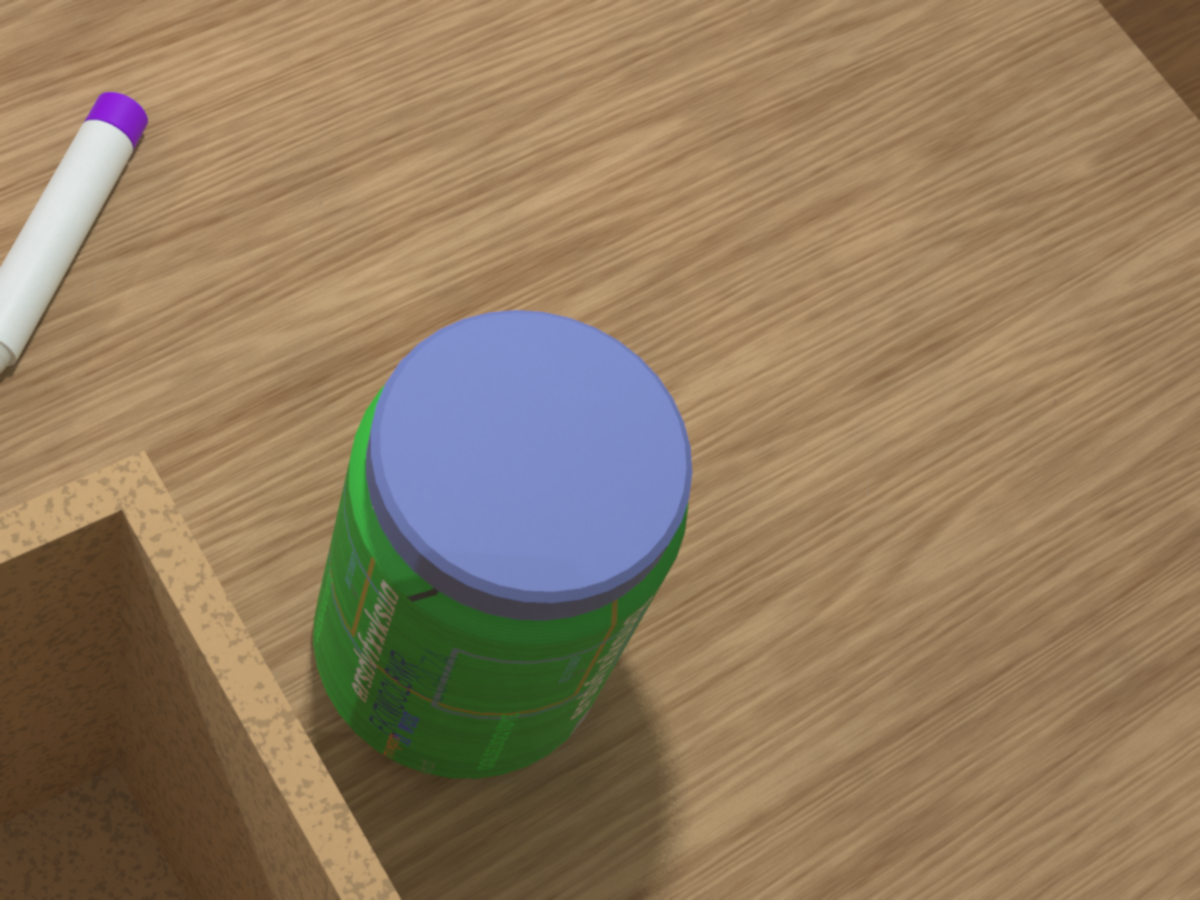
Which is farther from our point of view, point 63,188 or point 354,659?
point 63,188

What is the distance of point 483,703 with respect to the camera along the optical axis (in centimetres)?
55.8

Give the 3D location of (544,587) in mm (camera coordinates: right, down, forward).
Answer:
(-13, 32, 508)

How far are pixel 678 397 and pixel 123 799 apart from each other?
21.3 centimetres

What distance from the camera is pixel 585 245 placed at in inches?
27.85

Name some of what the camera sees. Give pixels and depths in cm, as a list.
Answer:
- jar (498,541): 51.1 cm

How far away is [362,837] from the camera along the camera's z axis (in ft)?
1.412

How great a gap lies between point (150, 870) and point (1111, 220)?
39.3 cm

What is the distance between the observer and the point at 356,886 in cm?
42.6

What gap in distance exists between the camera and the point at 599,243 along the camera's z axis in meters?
0.709

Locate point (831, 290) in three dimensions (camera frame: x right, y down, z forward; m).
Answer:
(0.076, -0.052, 0.719)

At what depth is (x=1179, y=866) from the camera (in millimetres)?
651

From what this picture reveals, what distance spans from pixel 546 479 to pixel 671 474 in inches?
1.22

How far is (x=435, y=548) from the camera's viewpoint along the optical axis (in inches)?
19.96

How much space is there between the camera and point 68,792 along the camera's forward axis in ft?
1.939

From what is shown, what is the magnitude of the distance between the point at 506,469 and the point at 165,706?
0.096m

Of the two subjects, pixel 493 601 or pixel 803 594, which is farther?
pixel 803 594

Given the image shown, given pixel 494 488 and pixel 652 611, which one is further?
pixel 652 611
